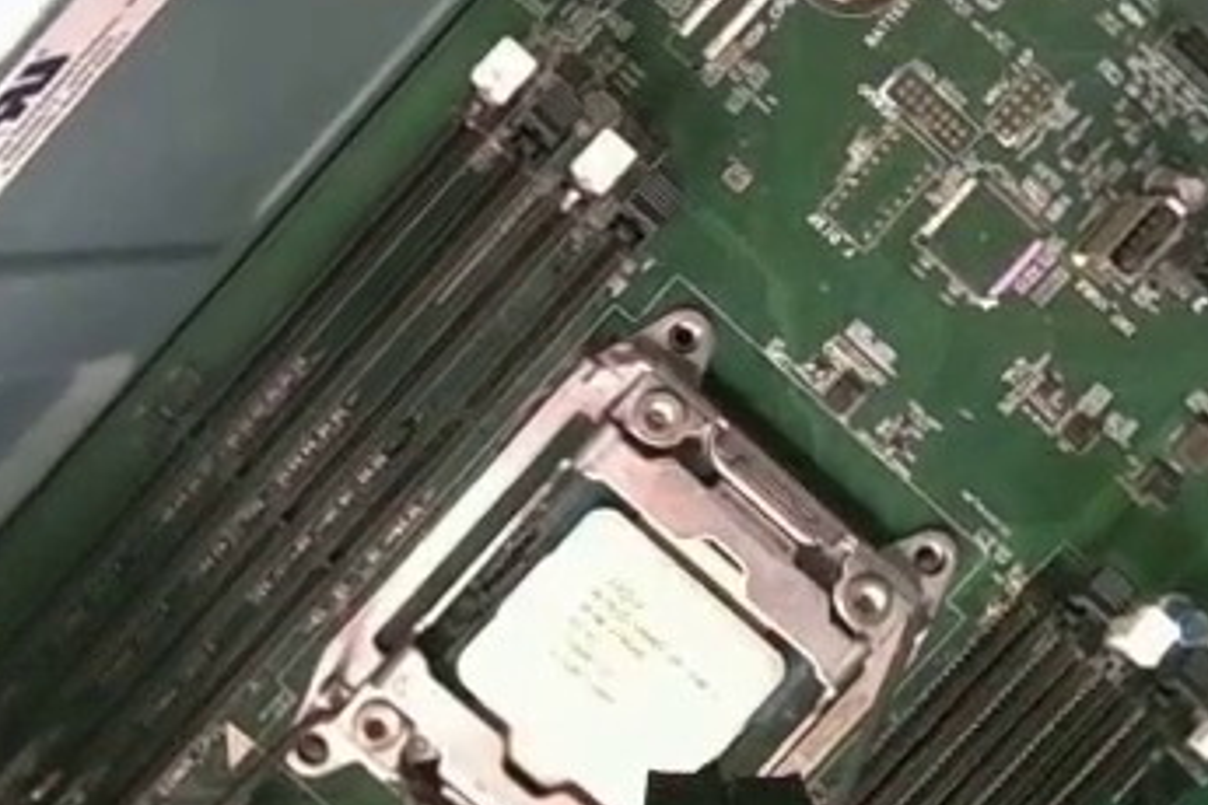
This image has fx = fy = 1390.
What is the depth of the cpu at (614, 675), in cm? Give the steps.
Actual size ≈ 4.3 cm
Opposite edges: (529, 772), (698, 581)
Size in pixels = √((698 − 529)² + (772 − 581)²) = 255 px
Depth = focal length × actual size ÷ size in pixels = 1390 × 4.3 ÷ 255 = 23.4 cm
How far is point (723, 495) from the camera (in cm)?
23.0
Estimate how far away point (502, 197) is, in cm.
22.8
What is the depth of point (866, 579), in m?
0.232
